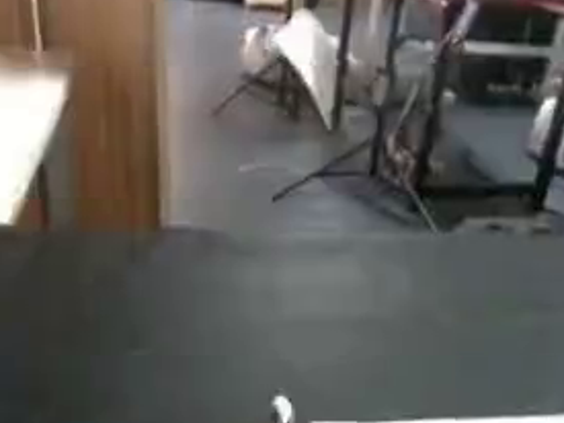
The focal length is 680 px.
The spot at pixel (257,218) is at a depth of 2.54 m.
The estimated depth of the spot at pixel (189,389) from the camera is 0.38 m.
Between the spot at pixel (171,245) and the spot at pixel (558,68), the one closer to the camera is the spot at pixel (171,245).
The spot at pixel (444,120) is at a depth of 3.75 m.
